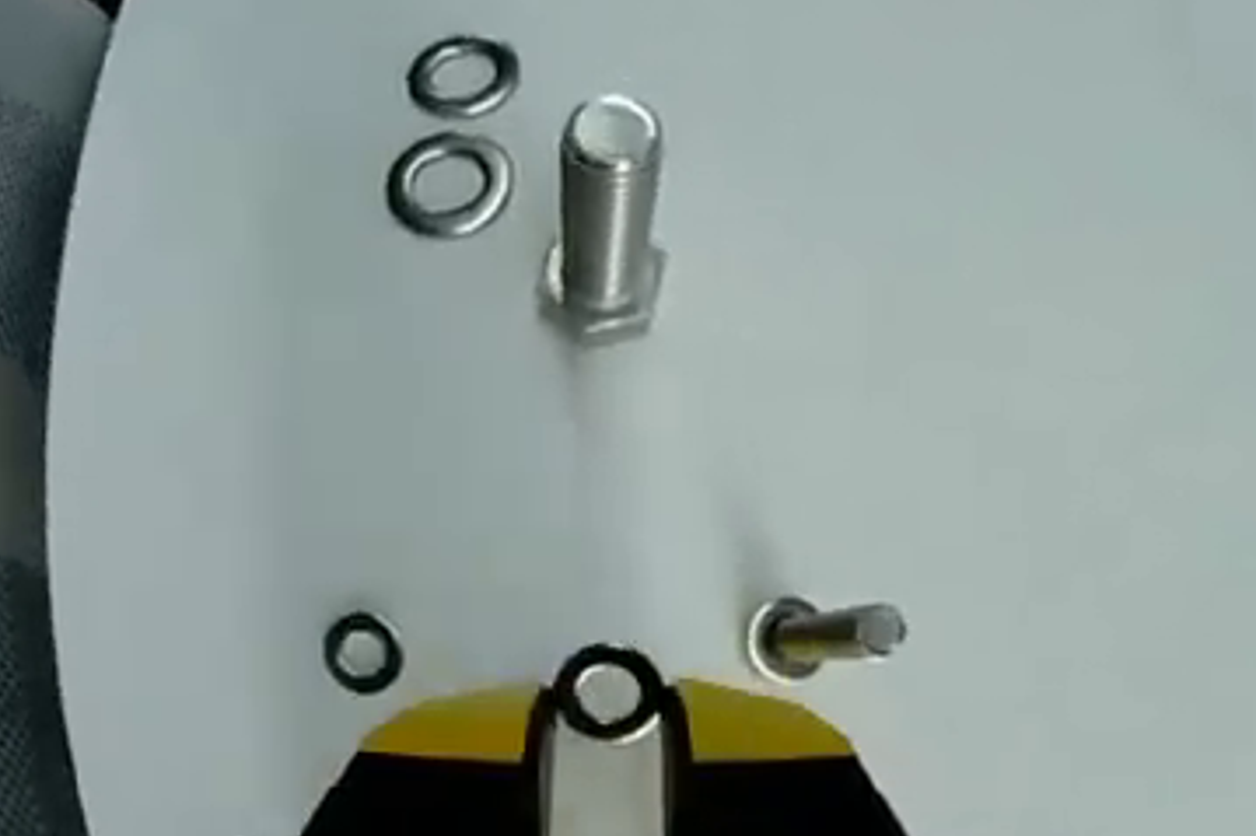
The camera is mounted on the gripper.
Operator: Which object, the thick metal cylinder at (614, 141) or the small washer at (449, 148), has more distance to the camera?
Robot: small washer
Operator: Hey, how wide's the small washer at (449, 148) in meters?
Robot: 0.036
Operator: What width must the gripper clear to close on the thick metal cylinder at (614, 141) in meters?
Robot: 0.018
